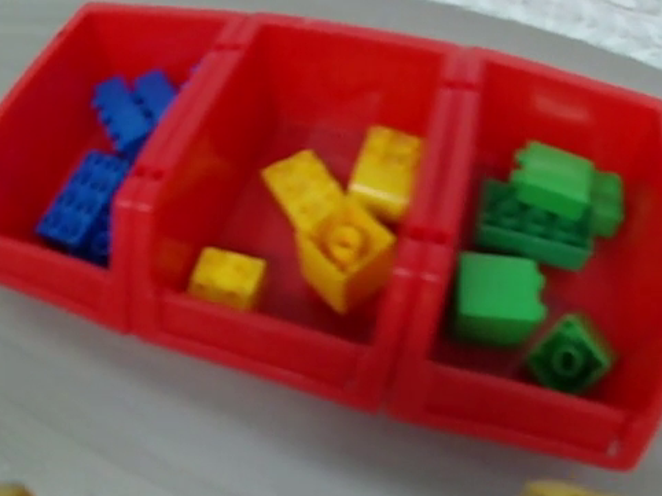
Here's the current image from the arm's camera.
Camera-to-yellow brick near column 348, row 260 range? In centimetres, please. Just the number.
26.0
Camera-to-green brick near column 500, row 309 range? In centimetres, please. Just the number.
24.2
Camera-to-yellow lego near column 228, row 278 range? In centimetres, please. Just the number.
27.9
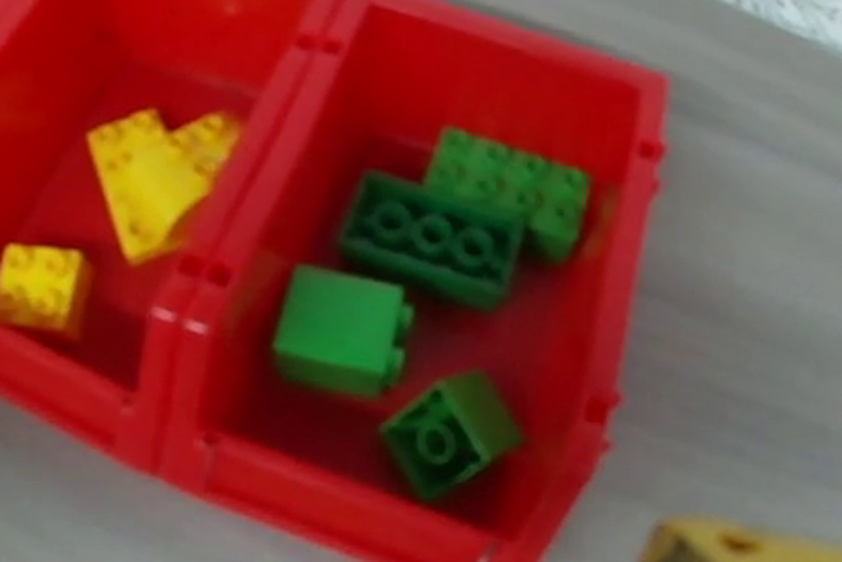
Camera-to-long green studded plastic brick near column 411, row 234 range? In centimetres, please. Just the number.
28.7
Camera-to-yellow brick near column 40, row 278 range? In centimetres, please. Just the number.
28.8
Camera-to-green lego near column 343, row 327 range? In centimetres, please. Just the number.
25.9
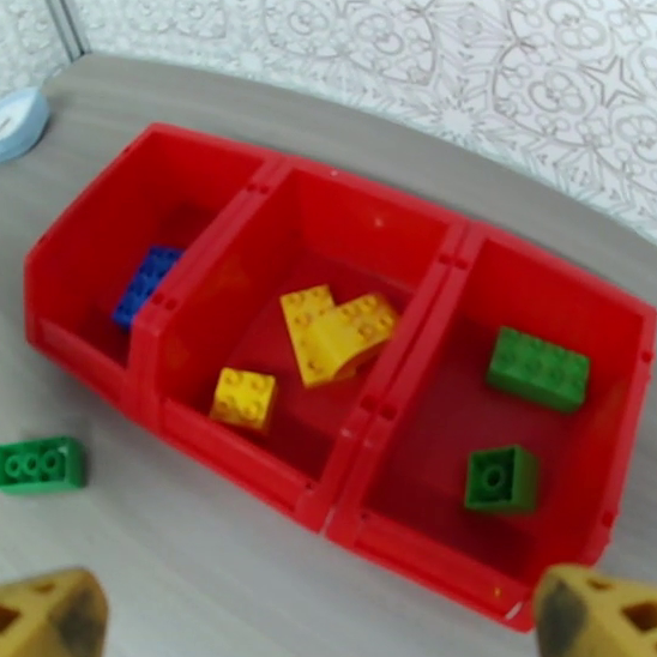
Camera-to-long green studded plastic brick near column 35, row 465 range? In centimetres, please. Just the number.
28.3
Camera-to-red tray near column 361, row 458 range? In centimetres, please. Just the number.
21.3
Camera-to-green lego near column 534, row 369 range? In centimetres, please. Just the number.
27.8
